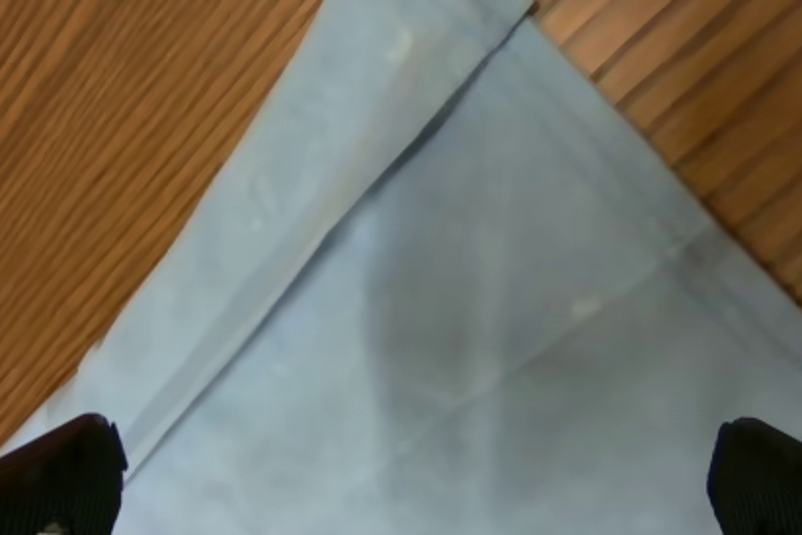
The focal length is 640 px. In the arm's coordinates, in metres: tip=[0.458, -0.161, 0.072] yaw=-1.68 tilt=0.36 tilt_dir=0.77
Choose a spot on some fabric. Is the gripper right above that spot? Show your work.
Fabric: at (445, 338)
Where the gripper would land: (498, 295)
Gap right in the picture: about -0.015 m
Gap up in the picture: about -0.014 m
Picture right, in the arm's axes = (cos(yaw), sin(yaw)) = (cos(-1.68), sin(-1.68)) = (-0.109, -0.994)
Picture up, in the arm's axes = (-sin(yaw), cos(yaw)) = (0.994, -0.109)
Move = gap right * picture right + gap up * picture up = -0.015 * (-0.109, -0.994) + (-0.014) * (0.994, -0.109) = (-0.012, 0.016) m
Target = tip + move = (0.458, -0.161) + (-0.012, 0.016) = (0.446, -0.145) m
Length of the move = sqrt((-0.012)^2 + 0.016^2) = 0.02000 m
Lined up (within 0.02 m)? 0.02000 >= 0.02, so no
